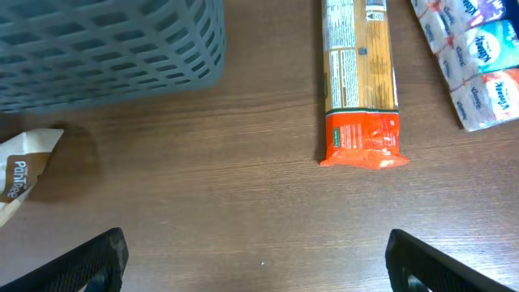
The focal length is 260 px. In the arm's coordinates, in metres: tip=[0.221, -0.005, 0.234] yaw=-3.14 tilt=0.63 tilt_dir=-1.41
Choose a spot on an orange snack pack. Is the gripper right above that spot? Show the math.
Orange snack pack: pixel (362, 122)
Spot straight below the gripper: (280, 210)
Offset right in the image ≈ 0.098 m
Offset up in the image ≈ 0.103 m
Image right, in the arm's axes = (cos(yaw), sin(yaw)) = (cos(-3.14), sin(-3.14)) = (-1.000, -0.002)
Image up, in the arm's axes = (-sin(yaw), cos(yaw)) = (0.002, -1.000)
Move = offset right * image right + offset up * image up = 0.098 * (-1.000, -0.002) + 0.103 * (0.002, -1.000) = (-0.098, -0.103) m
New position = tip + move = (0.221, -0.005) + (-0.098, -0.103) = (0.123, -0.108) m
Length of the move = sqrt((-0.098)^2 + (-0.103)^2) = 0.142 m
Lined up (within 0.02 m)? 0.142 >= 0.02, so no
